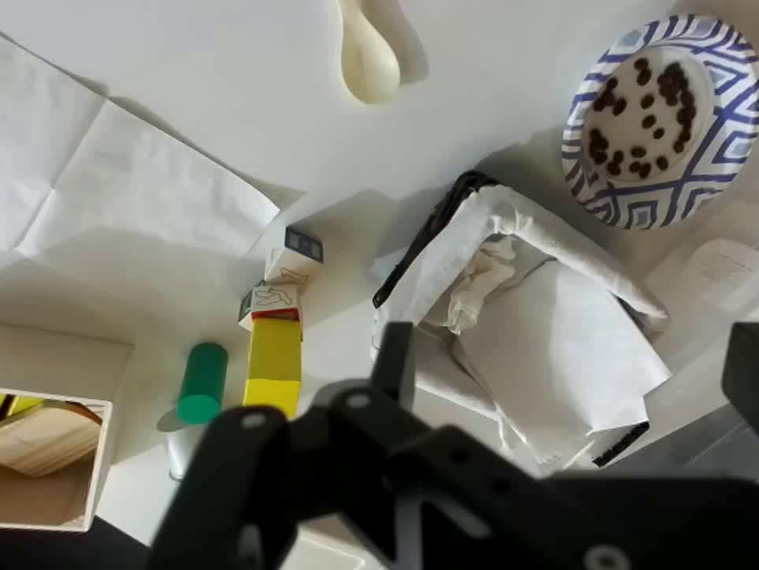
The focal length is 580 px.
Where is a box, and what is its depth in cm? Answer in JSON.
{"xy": [294, 260], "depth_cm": 39.3}
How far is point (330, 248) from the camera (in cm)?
42.9
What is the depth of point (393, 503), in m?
0.098
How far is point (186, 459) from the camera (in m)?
0.451
